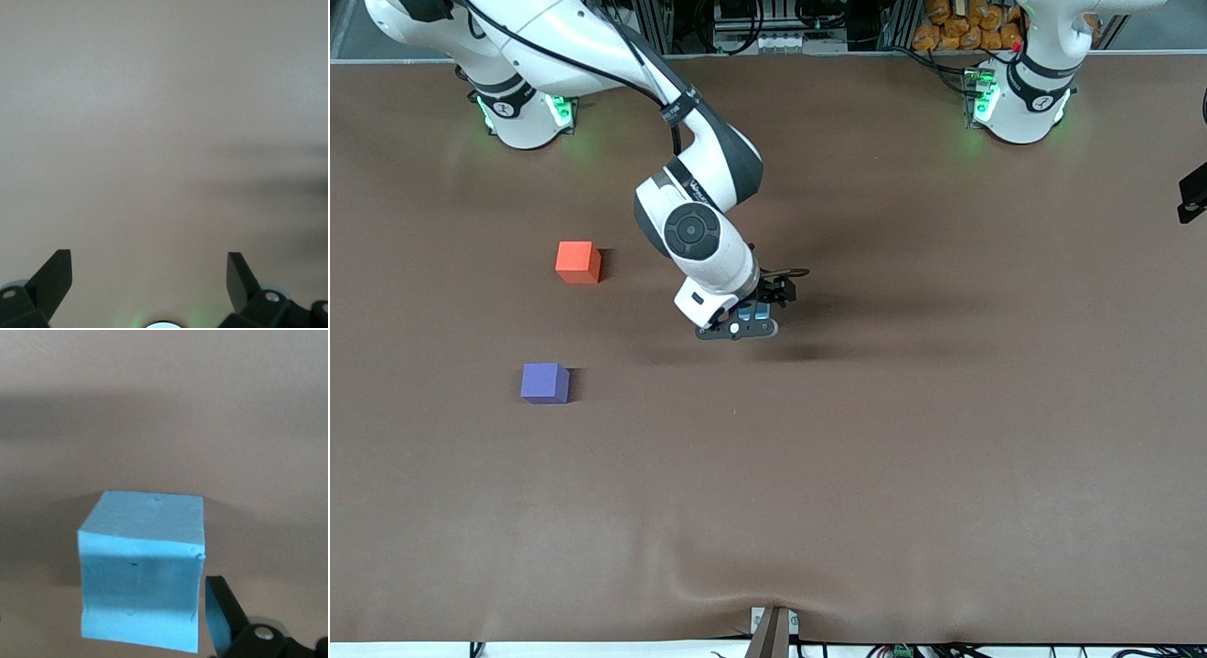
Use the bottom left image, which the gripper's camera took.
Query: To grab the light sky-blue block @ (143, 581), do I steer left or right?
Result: Right.
